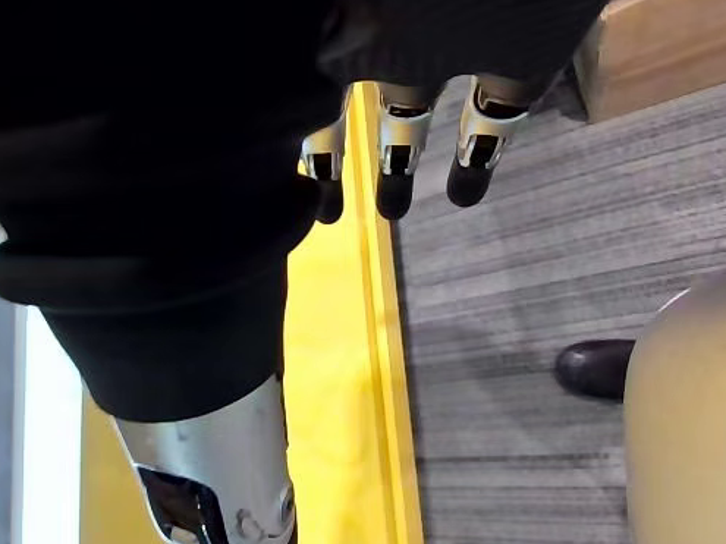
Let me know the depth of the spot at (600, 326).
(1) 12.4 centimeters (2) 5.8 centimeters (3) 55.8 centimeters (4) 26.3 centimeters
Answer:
3
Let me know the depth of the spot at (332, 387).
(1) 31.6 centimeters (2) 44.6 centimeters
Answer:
2
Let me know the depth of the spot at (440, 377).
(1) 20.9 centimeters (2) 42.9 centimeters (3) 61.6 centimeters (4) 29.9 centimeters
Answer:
3
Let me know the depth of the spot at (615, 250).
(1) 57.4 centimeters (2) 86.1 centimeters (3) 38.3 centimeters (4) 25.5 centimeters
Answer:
1
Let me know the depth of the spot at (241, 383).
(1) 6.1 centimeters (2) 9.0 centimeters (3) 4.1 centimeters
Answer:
1
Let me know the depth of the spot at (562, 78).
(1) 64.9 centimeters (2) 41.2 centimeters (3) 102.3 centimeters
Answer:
1
